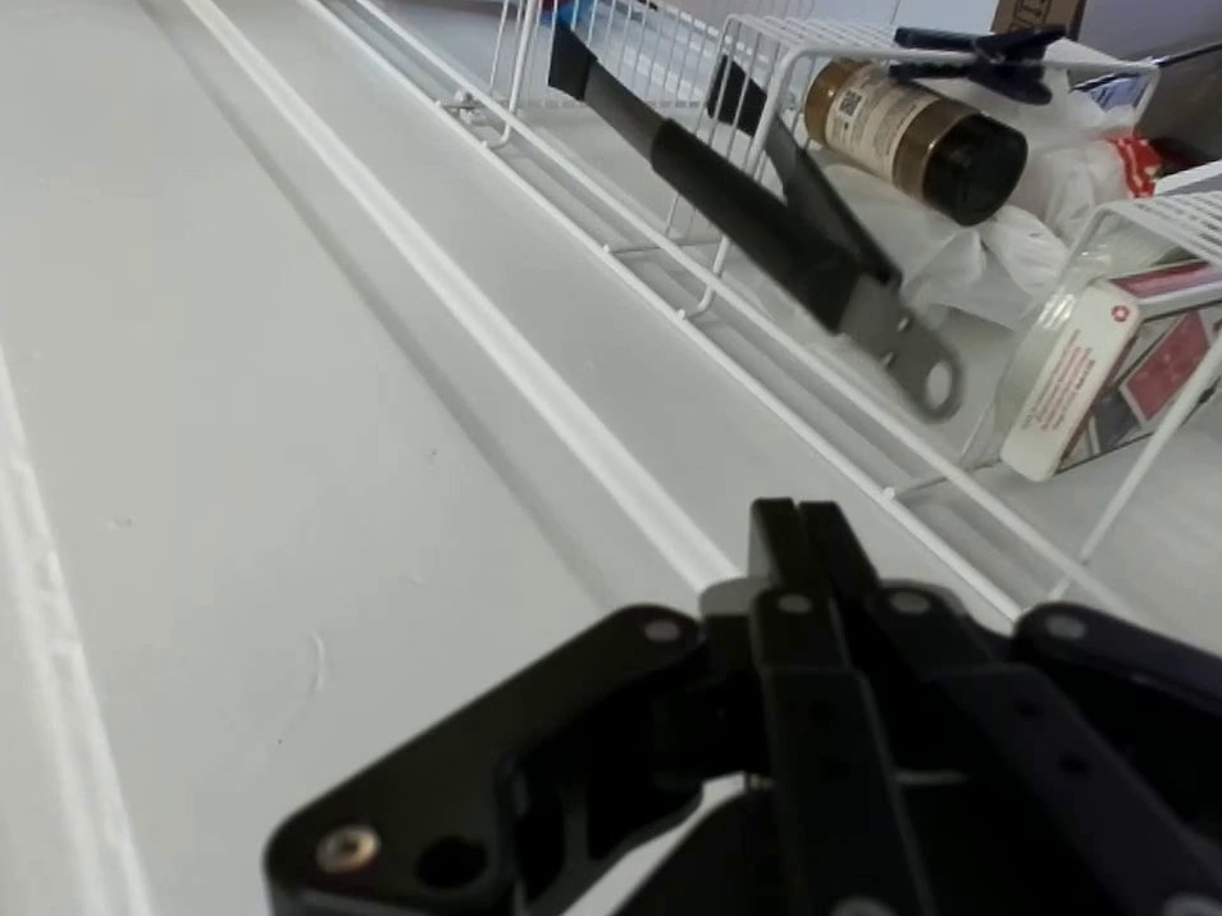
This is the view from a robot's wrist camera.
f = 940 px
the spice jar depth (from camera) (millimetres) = 419
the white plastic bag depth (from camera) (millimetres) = 427
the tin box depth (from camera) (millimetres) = 282
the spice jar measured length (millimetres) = 108
